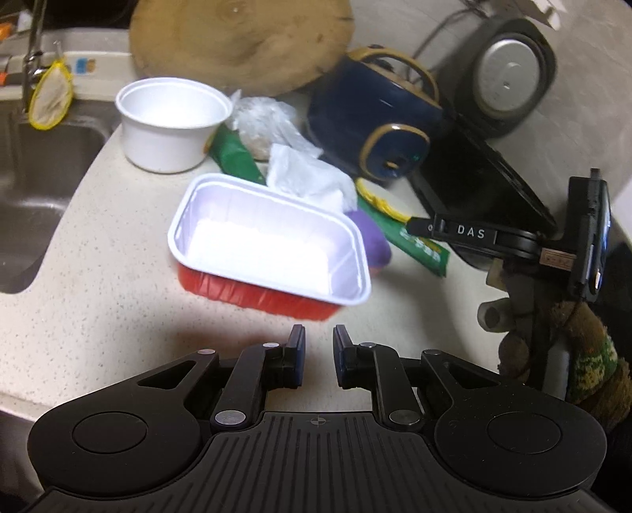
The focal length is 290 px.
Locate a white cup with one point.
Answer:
[170,122]

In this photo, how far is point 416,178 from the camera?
0.582 meters

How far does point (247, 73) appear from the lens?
0.424 meters

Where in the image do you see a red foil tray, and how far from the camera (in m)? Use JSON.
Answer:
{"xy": [268, 244], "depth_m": 0.318}

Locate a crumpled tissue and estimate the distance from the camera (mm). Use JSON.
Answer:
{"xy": [308, 177], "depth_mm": 323}

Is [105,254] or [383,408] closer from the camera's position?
[383,408]

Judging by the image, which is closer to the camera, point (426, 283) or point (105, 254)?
point (105, 254)

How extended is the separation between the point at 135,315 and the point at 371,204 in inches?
13.60

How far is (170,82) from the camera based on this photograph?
31.2 cm

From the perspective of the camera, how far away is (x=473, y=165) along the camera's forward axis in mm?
445

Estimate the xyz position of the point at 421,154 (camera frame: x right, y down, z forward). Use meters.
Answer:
(0.167, -0.173, 0.433)

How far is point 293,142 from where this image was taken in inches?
15.88

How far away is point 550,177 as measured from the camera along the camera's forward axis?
554mm

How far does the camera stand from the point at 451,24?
17.32 inches

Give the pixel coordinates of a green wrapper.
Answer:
(418,240)

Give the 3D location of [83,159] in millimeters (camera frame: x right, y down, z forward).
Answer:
(-408, -180, 376)

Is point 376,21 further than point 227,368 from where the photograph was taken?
Yes

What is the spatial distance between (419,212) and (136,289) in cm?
49.1

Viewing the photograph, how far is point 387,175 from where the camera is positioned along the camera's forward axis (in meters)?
0.459

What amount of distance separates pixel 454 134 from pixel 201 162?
0.453 metres

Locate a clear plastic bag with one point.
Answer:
(264, 118)

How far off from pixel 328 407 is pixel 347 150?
0.354m

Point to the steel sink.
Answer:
[35, 177]
